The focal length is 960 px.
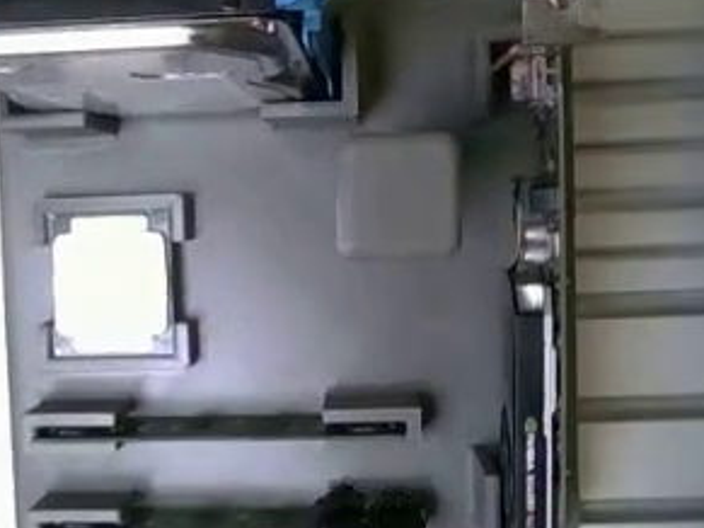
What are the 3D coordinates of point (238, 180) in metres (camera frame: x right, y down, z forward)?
(-0.043, -0.031, 0.354)

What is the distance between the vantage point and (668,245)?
14.20 inches

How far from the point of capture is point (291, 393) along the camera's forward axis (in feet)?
1.173

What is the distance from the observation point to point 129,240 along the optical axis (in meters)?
0.344

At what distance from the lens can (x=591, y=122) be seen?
359 mm

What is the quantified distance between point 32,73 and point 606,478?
25.4 centimetres

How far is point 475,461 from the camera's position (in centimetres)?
34.9

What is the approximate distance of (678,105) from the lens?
1.173 ft

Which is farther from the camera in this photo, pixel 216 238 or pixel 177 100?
pixel 216 238

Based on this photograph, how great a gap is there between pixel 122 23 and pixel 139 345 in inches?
6.50

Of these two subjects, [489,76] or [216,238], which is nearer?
[489,76]

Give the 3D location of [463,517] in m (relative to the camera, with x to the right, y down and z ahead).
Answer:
(0.041, 0.094, 0.358)

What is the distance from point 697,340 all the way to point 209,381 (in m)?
0.183

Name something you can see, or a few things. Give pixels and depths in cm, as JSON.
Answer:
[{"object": "tray", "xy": [247, 197], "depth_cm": 35.4}, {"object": "thin dark strip", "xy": [538, 335], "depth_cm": 28.2}, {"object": "cpu", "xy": [117, 282], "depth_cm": 34.4}]

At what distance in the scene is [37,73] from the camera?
23.9 cm

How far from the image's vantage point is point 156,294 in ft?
1.130

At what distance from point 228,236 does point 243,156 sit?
0.030 m
